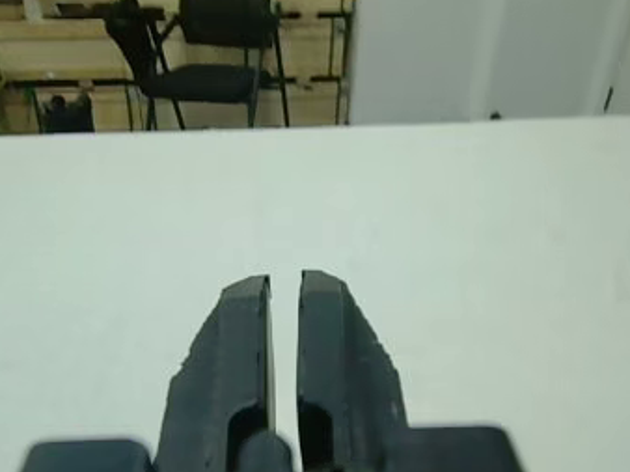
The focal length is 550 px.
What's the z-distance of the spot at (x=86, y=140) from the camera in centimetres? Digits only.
53.7
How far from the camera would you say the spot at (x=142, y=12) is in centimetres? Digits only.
191.6
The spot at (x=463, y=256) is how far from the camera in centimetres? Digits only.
35.8
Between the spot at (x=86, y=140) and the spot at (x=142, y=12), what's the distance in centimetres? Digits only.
156.3
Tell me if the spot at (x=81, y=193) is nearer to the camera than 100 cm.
yes
